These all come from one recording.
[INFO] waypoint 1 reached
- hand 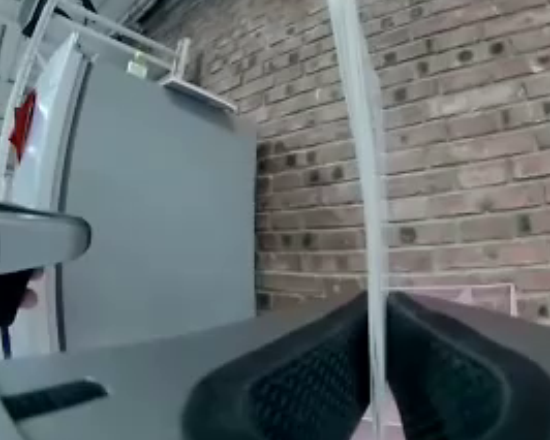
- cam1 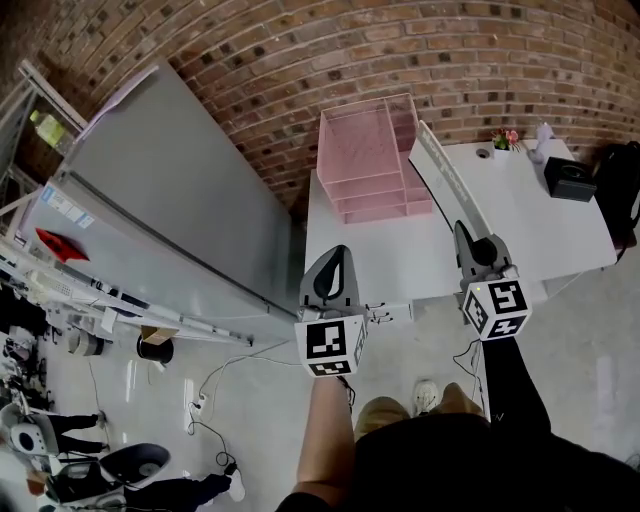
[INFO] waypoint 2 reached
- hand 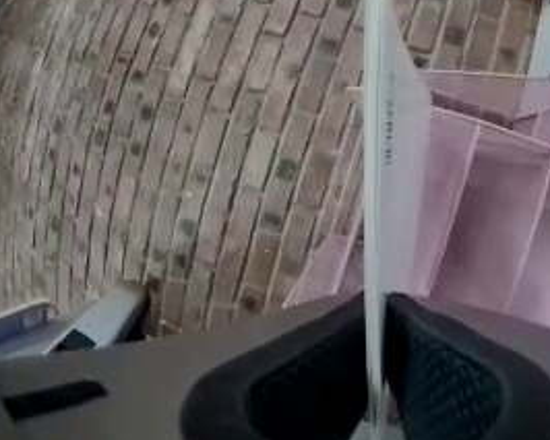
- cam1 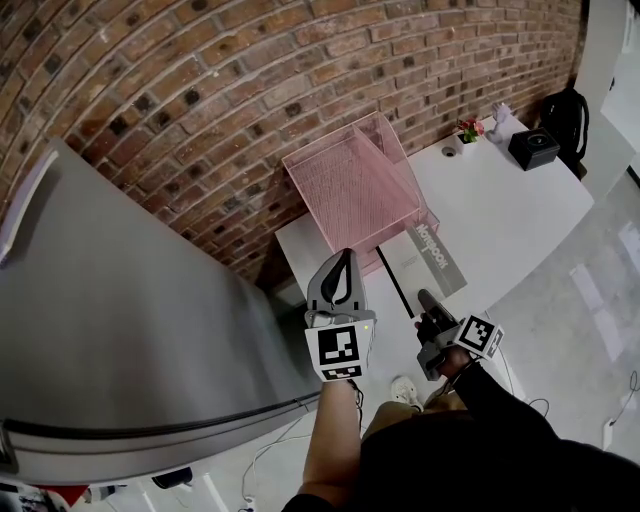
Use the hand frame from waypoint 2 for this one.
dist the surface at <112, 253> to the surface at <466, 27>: 95 cm.
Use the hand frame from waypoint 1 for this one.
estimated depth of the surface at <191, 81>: 140 cm.
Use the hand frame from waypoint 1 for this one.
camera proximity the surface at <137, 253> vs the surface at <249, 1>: The surface at <137, 253>.
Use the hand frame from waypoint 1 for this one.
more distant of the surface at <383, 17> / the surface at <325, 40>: The surface at <325, 40>.
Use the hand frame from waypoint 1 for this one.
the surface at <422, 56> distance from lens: 65 cm.
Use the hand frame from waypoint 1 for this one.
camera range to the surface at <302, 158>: 91 cm.
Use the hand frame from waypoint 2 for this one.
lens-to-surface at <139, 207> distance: 75 cm.
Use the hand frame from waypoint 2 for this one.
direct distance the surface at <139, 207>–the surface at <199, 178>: 18 cm.
